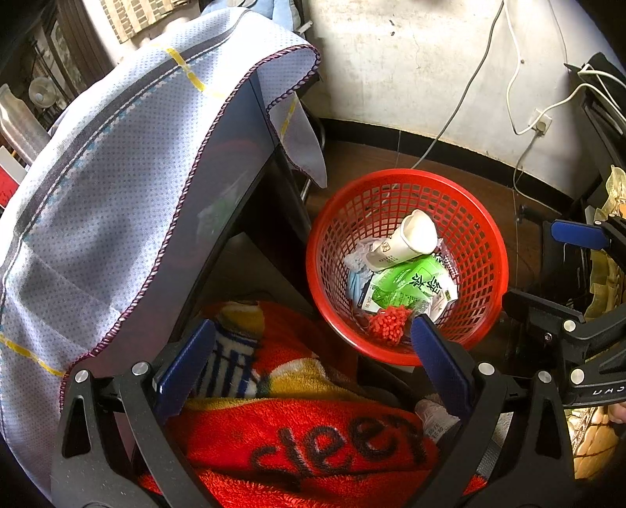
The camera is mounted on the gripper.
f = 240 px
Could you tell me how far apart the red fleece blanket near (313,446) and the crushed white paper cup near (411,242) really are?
Around 8.8 in
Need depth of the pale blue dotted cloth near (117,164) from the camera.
Around 2.7 in
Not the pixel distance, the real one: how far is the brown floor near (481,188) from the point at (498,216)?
Around 6.0 in
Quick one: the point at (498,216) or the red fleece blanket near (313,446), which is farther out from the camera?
The point at (498,216)
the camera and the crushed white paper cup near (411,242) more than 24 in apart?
No
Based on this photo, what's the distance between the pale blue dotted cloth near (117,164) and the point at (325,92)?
Around 40.0 in
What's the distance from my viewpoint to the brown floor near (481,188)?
Around 34.1 in
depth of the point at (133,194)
Around 3.1 in
